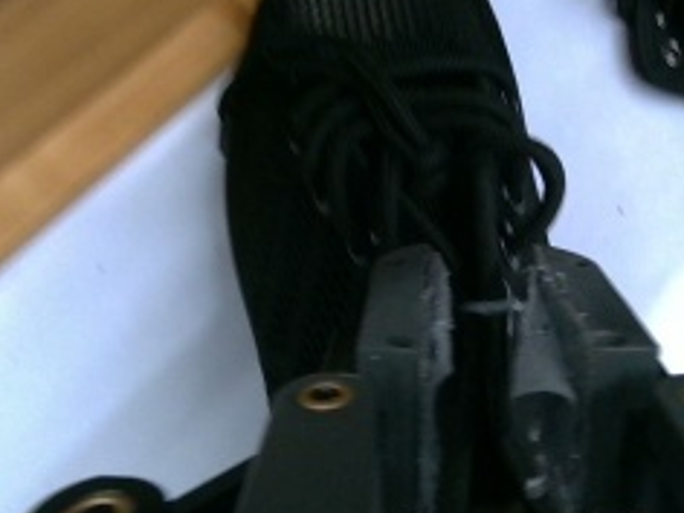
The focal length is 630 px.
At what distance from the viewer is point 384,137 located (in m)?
0.146

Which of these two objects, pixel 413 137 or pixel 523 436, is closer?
pixel 523 436

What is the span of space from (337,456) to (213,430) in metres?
0.157

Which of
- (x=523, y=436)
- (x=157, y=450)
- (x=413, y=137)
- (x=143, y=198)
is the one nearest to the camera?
(x=523, y=436)

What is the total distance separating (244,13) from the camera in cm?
24.3

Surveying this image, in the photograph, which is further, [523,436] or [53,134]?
[53,134]

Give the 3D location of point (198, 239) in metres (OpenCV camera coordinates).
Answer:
(-0.049, -0.006, 0.227)

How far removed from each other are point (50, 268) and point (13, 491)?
72mm

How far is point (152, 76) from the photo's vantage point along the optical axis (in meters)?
0.235

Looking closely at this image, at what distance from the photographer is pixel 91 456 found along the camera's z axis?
8.31 inches

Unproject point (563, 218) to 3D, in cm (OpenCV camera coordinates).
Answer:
(8.1, -1.4, 22.1)

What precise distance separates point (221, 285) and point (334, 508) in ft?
0.561

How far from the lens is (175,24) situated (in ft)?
0.799

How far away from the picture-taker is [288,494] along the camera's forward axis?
5.9cm

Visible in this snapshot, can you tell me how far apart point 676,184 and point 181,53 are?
0.189 meters

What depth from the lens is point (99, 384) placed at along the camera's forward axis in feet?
0.712

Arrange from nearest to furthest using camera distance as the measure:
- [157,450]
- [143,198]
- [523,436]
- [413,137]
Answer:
[523,436] < [413,137] < [157,450] < [143,198]

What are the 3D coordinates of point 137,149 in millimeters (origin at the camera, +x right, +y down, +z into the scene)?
(-71, -38, 236)

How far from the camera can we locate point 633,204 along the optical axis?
0.727ft

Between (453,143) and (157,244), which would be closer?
(453,143)

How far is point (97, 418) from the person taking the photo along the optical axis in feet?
0.703

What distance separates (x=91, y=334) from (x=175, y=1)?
0.125 m

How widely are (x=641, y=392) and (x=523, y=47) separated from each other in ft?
0.642
